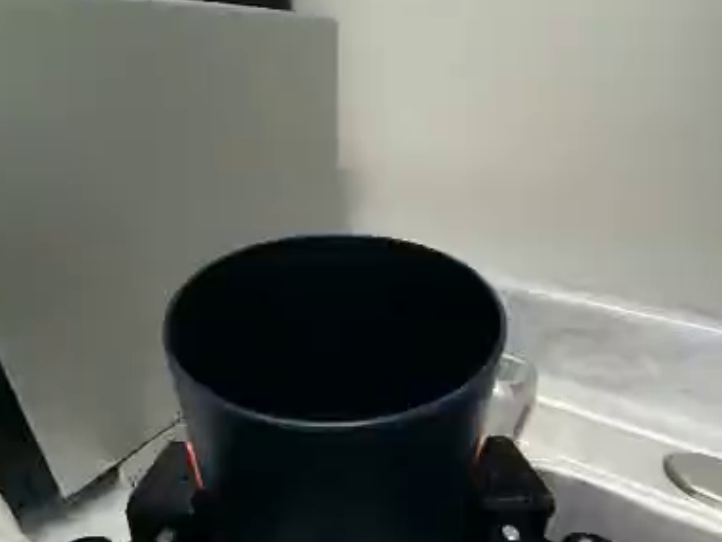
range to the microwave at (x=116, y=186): 11.0 inches
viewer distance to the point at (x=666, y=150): 15.8 inches
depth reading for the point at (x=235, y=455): 3.3 inches
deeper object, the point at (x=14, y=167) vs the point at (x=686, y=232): The point at (x=686, y=232)
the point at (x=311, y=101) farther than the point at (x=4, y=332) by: 7.8 inches
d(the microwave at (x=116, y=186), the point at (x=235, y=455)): 9.8 inches
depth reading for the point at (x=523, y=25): 16.9 inches
